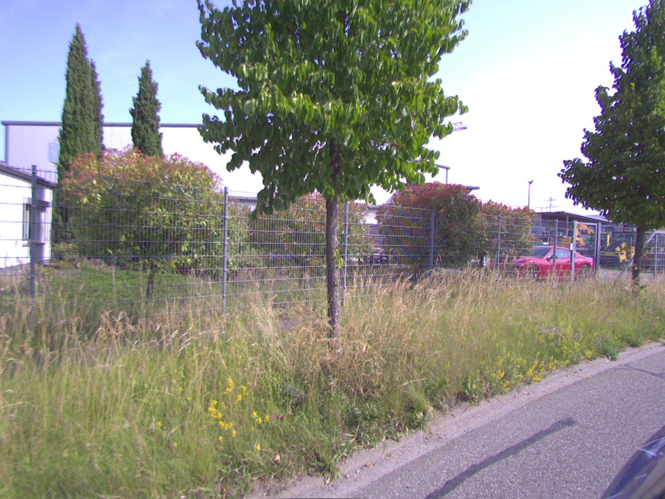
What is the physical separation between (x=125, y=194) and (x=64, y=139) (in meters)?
9.93

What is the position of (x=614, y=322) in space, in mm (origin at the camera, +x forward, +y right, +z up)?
(6776, 4517, -1122)

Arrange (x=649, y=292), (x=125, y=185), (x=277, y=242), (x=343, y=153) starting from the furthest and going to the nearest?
1. (x=649, y=292)
2. (x=277, y=242)
3. (x=125, y=185)
4. (x=343, y=153)

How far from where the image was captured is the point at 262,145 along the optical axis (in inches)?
148

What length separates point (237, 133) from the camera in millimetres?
3431

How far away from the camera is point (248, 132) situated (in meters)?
3.29

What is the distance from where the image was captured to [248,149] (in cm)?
409

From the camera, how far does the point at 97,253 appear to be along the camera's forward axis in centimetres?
580

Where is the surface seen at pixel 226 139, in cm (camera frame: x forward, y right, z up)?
(345, -90, 89)

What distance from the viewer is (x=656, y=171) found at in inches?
321

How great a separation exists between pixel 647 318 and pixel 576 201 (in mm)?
3471

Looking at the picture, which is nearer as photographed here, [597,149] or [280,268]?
[280,268]

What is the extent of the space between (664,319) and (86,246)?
974 cm

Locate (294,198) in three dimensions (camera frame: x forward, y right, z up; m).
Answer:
(4.66, -0.43, 0.55)

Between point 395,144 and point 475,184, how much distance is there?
1214 inches

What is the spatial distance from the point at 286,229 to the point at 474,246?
196 inches

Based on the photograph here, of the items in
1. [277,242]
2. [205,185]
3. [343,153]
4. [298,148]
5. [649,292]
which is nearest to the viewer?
[298,148]

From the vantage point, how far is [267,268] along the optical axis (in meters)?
8.50

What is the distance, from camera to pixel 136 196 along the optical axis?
5964 millimetres

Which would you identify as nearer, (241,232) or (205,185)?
(205,185)

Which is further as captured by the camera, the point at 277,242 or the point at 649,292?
the point at 649,292

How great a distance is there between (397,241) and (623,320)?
16.0 feet

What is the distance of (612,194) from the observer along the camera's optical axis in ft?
29.1
